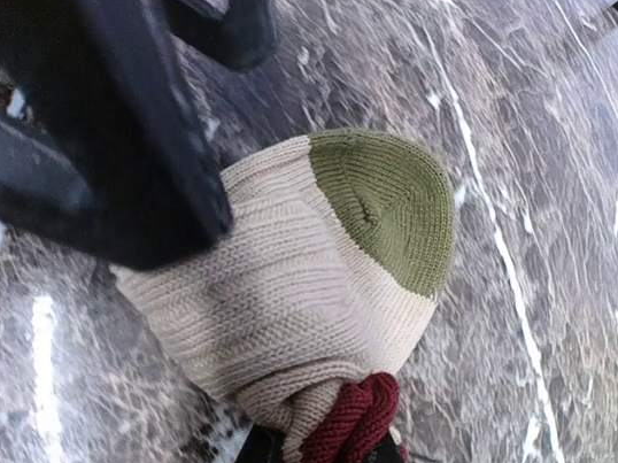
the spot at pixel (x=562, y=39) distance to camera	25.4 centimetres
the spot at pixel (x=161, y=348) camera depth	9.7 centimetres
nearer to lens (the spot at pixel (x=547, y=382) / the spot at pixel (x=13, y=326))	the spot at pixel (x=13, y=326)
sensor-to-spot at pixel (x=572, y=280) distance	16.8 centimetres
measured depth of the spot at pixel (x=0, y=239)	8.6 centimetres
dist the spot at pixel (x=572, y=280) to the spot at pixel (x=161, y=348)	18.7 centimetres
